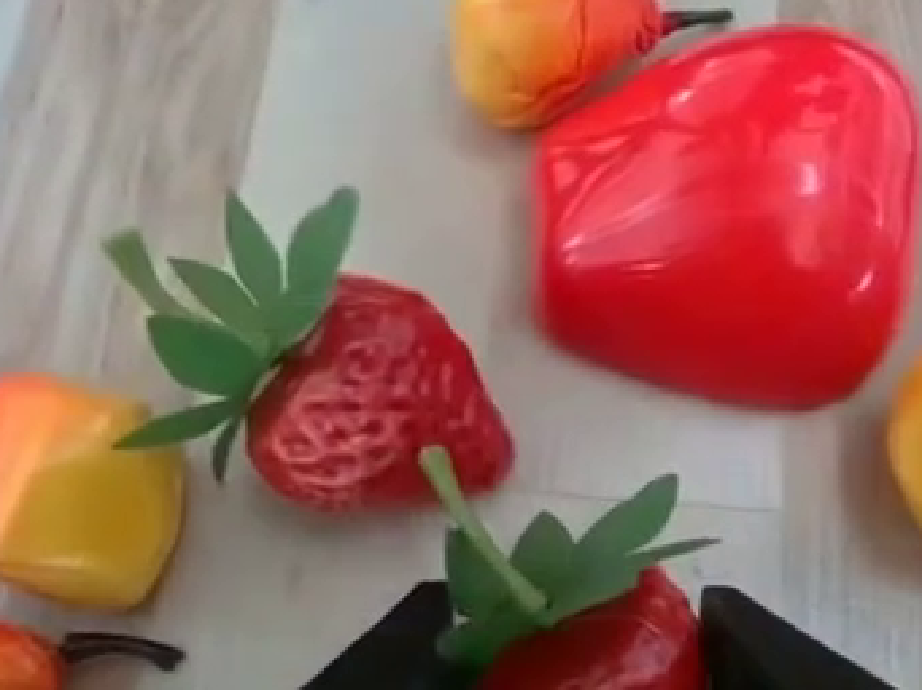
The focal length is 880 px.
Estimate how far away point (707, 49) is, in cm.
12.3
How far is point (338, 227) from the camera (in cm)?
9.9
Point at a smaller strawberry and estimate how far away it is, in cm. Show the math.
Location: (327, 359)
Edge pixels: (301, 222), (321, 510)
Span in pixels = √((321 − 301)² + (510 − 222)²) = 289 px
Real span ≈ 3.4 cm
Depth = focal length × real span / span in pixels = 880 × 3.4 / 289 = 10.4 cm
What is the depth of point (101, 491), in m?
0.104
